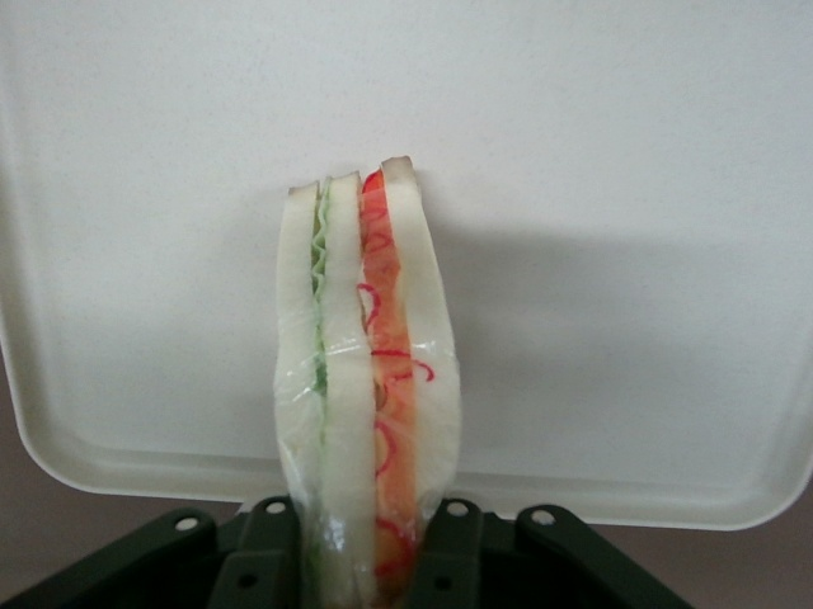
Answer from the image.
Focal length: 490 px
Please tell me how far I should go up or down in the tool frame to center on the sandwich located at (370, 382). Tell me briefly.
Answer: You need 0.036 m up.
Which way, and how far, should the hand shift sideways to be centered on the tray located at (609, 190)? Tell me briefly.
Answer: Approximately 0.095 m right.
Along the gripper's axis, how far is the tray located at (609, 190) ahead of the jaws? Tell me briefly.
Answer: 0.055 m along the approach axis.
The tray located at (609, 190) - up or down from the gripper's centerline in the wrist image? Tell me briefly.
Answer: Up, in its own frame.
i need the depth for the sandwich located at (370, 382)
Tell me briefly.
Answer: The sandwich located at (370, 382) sits about 0.140 m away.
